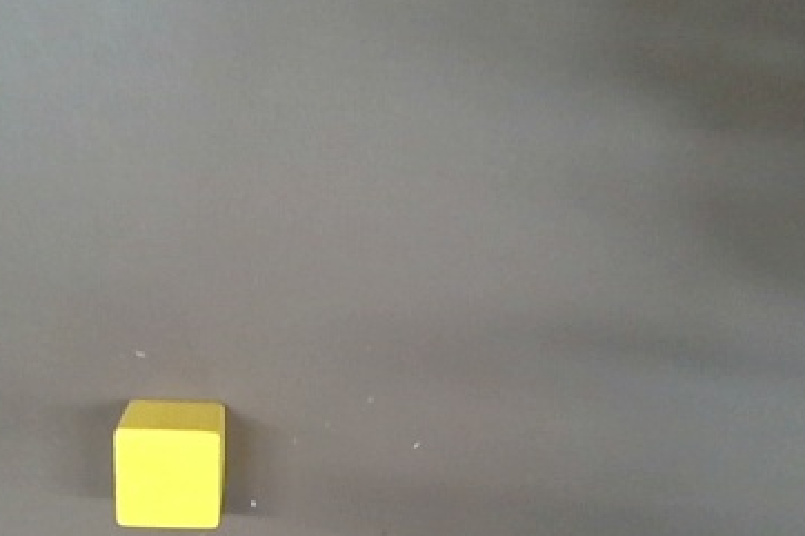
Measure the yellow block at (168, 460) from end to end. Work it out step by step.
Actual size ≈ 6.4 cm
Edges: (166, 528), (170, 401)
Size in pixels = sqrt((170 - 166)^2 + (528 - 401)^2) = 127 px
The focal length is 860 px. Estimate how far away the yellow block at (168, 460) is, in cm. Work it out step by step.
Depth = focal length * actual size / size in pixels = 860 * 6.4 / 127 = 43.3 cm
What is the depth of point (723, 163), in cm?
41.4
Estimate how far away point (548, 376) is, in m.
0.45
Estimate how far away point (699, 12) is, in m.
0.40
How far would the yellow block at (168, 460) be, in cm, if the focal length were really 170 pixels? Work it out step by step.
Depth = focal length * actual size / size in pixels = 170 * 6.4 / 127 = 8.6 cm
